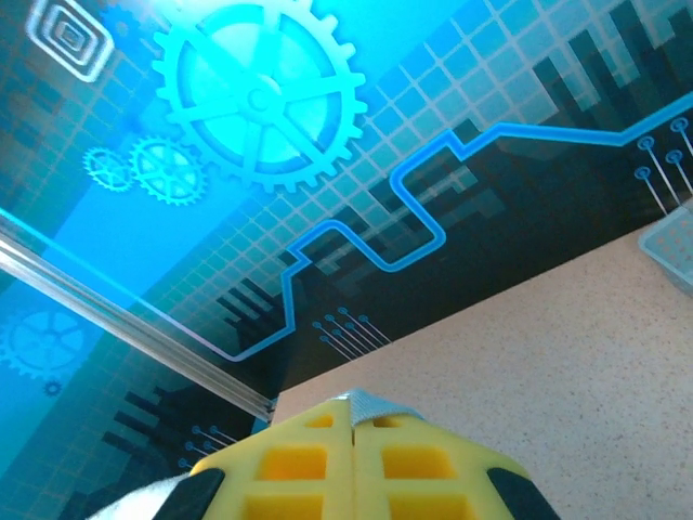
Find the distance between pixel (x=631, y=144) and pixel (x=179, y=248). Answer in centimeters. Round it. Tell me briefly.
Pixel (x=631, y=144) and pixel (x=179, y=248) sit about 72 cm from each other.

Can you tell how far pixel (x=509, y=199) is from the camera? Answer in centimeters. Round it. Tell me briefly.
Pixel (x=509, y=199) appears at a camera distance of 61 cm.

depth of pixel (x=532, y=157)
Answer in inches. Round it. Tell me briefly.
Pixel (x=532, y=157) is at a depth of 22 in.

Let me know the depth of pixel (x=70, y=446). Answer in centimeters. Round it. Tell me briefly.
Measured from the camera, pixel (x=70, y=446) is 76 cm away.

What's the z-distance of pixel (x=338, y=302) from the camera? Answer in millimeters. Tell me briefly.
Pixel (x=338, y=302) lies at roughly 800 mm from the camera.

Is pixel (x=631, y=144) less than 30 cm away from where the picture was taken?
no

